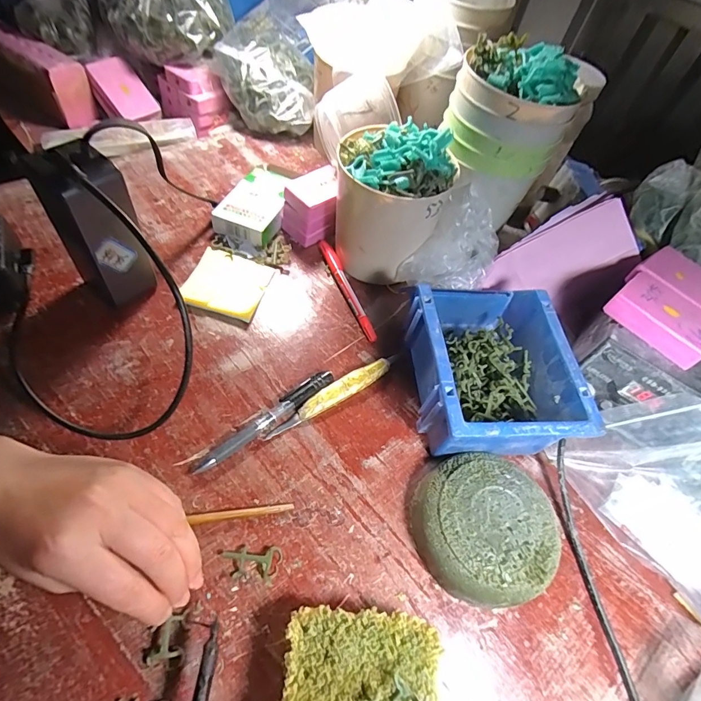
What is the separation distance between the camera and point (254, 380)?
36.8 cm

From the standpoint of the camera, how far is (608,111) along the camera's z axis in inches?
40.06

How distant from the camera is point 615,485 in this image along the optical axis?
352 mm

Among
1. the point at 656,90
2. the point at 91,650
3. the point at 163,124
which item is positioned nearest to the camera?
the point at 91,650

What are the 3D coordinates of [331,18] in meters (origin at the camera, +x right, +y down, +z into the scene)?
(-0.024, -0.397, 0.494)

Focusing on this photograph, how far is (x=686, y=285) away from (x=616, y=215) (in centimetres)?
8.9

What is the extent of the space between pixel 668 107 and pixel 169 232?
1.12m

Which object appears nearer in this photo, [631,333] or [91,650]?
[91,650]

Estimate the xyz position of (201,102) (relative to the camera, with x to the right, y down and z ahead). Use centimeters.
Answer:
(-20.5, -34.0, 56.2)

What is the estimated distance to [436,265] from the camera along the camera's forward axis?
423mm

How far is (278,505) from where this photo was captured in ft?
1.00

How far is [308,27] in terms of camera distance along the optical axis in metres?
0.43

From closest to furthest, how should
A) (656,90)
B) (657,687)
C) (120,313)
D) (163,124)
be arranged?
(657,687), (120,313), (163,124), (656,90)

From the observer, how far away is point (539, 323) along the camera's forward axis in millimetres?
366

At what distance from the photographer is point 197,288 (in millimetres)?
410

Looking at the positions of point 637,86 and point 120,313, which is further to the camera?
point 637,86

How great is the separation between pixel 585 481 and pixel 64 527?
386 millimetres

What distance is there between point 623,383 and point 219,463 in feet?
1.14

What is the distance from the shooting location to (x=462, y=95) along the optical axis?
0.38 metres

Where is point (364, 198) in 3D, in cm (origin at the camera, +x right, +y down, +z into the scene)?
(1.2, -13.7, 37.0)

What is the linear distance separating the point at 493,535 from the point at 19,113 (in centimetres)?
84.4

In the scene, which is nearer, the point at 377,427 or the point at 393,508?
the point at 393,508

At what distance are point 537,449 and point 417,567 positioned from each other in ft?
0.47
